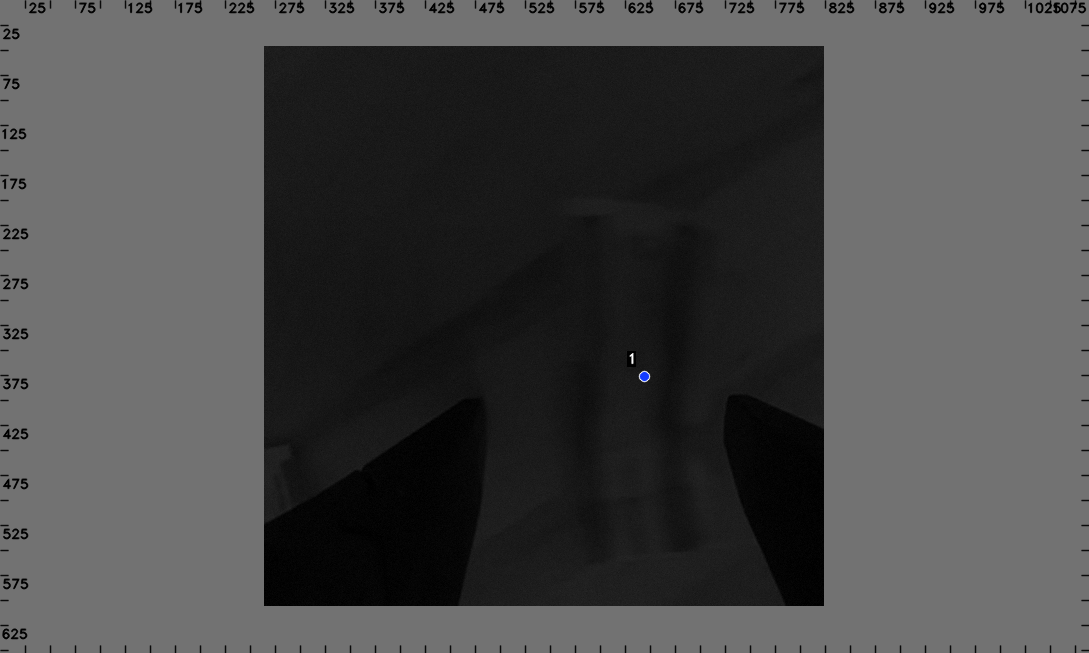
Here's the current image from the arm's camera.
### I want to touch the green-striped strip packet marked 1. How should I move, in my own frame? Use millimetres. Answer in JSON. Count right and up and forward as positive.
{"right_mm": 9, "up_mm": 7, "forward_mm": 4}

